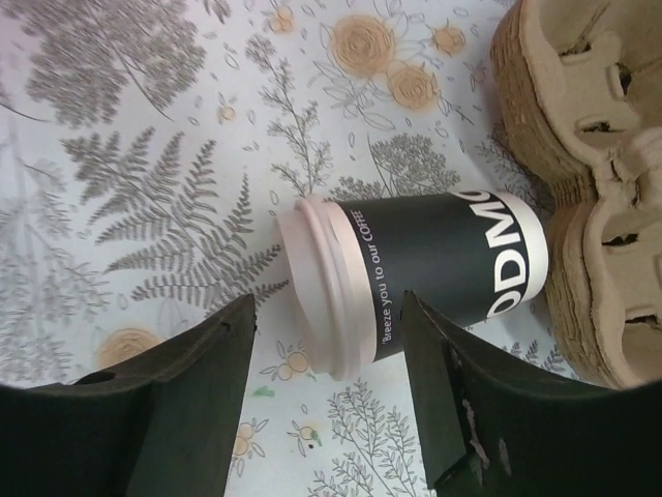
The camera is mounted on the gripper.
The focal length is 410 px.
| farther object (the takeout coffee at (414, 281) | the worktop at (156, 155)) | the worktop |
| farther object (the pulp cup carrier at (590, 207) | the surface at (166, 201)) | the surface at (166, 201) |
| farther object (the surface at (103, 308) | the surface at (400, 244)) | the surface at (103, 308) |
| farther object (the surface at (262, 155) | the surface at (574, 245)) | the surface at (262, 155) |
